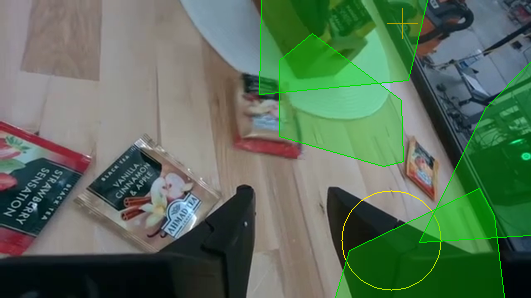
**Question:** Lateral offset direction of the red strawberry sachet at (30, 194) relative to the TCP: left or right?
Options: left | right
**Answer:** left

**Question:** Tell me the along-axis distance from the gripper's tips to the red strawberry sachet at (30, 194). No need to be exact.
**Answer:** 4 cm

